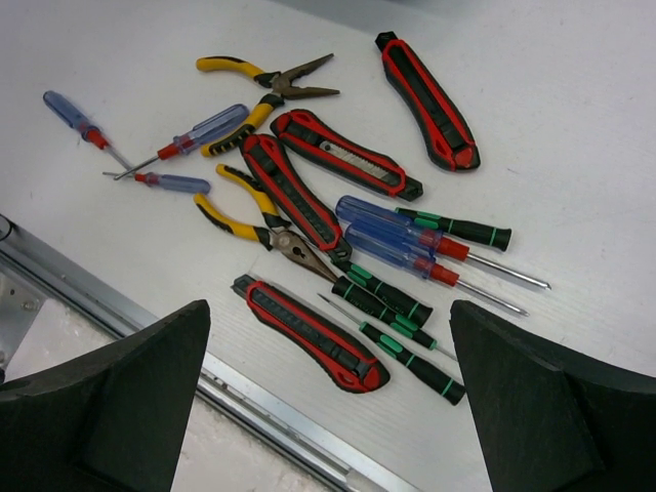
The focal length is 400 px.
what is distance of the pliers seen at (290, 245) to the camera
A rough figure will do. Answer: approximately 36cm
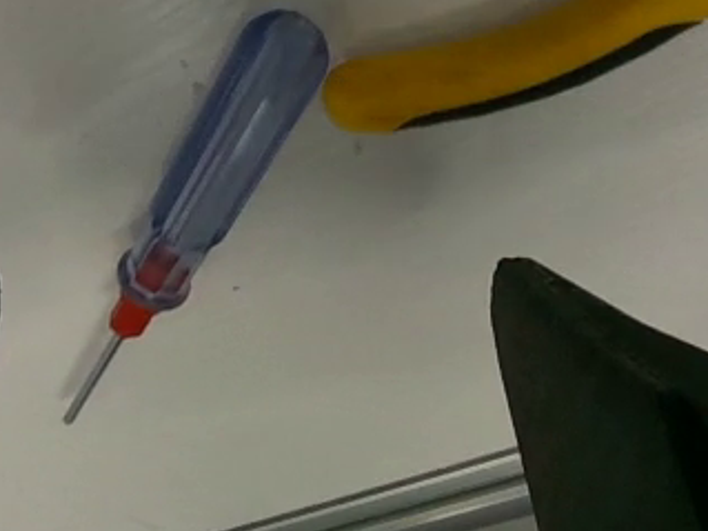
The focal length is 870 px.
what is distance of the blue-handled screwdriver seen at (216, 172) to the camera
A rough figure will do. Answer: approximately 15cm
